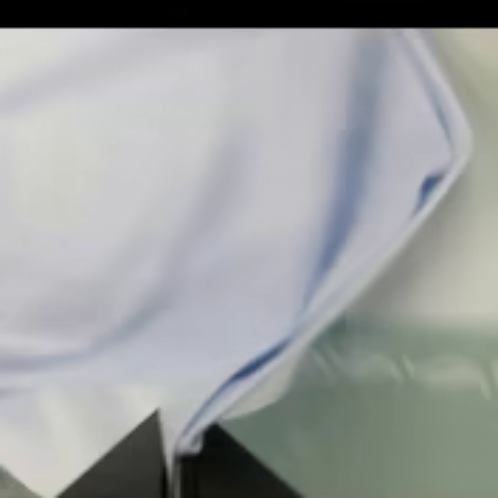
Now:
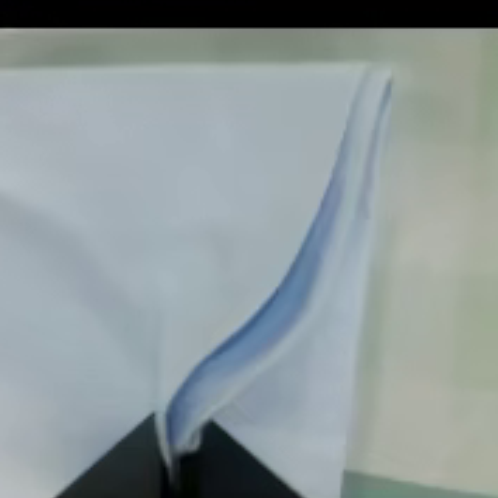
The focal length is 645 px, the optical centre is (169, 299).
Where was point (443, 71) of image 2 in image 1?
out of view
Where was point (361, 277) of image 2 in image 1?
out of view
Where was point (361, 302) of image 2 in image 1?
out of view
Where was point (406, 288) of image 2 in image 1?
out of view
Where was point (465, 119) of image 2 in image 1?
out of view
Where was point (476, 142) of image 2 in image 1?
out of view
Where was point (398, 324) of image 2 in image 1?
out of view
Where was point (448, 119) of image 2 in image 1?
out of view
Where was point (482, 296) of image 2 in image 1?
out of view
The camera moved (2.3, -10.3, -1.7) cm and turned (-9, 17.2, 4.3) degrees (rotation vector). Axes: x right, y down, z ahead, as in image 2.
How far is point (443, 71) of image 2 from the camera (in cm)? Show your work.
In image 1: out of view, so can't triangulate
Depth by eye ≈ 18.2 cm
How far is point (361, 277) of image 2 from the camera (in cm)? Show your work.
In image 1: out of view, so can't triangulate
Depth by eye ≈ 21.4 cm
